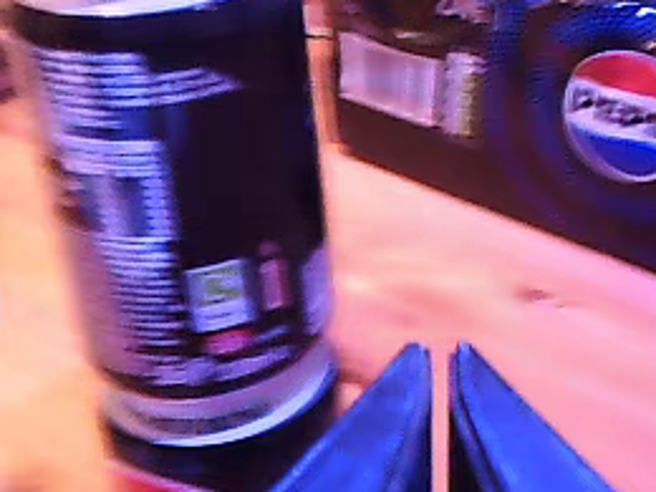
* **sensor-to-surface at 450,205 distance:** 21.9in
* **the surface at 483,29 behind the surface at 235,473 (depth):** 8.3in
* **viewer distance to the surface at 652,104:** 18.0in
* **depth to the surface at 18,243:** 22.2in
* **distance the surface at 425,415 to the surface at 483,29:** 16.1in
